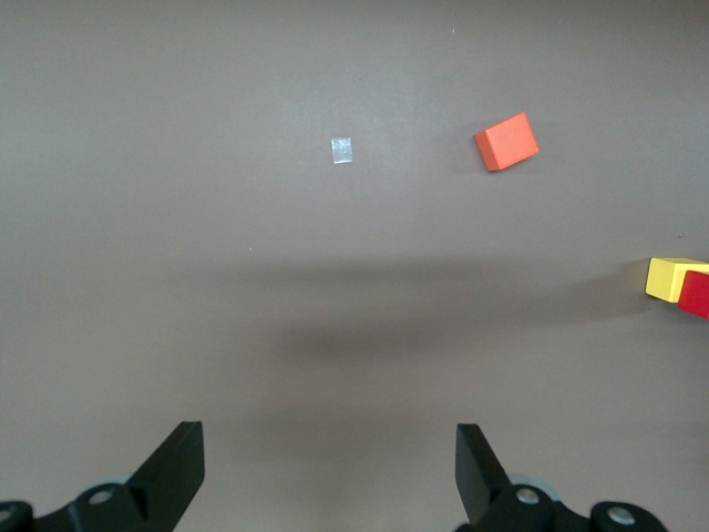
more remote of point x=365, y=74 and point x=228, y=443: point x=228, y=443
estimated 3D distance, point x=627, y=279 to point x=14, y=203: 810 mm
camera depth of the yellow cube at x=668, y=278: 533 mm
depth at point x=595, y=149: 538 mm
